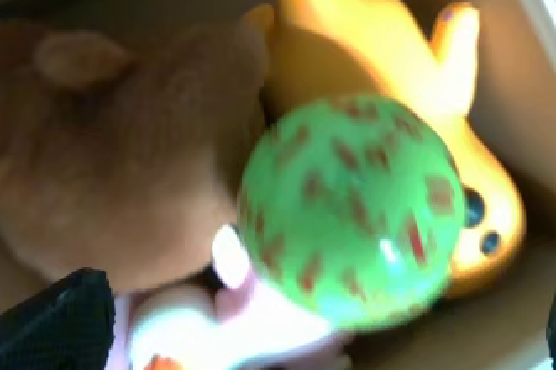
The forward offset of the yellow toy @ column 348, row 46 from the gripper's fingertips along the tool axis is 11 cm.
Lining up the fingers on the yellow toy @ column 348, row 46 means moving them 1 cm right and 1 cm up.
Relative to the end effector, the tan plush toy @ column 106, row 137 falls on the left.
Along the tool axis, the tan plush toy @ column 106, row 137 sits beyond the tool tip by 7 cm.
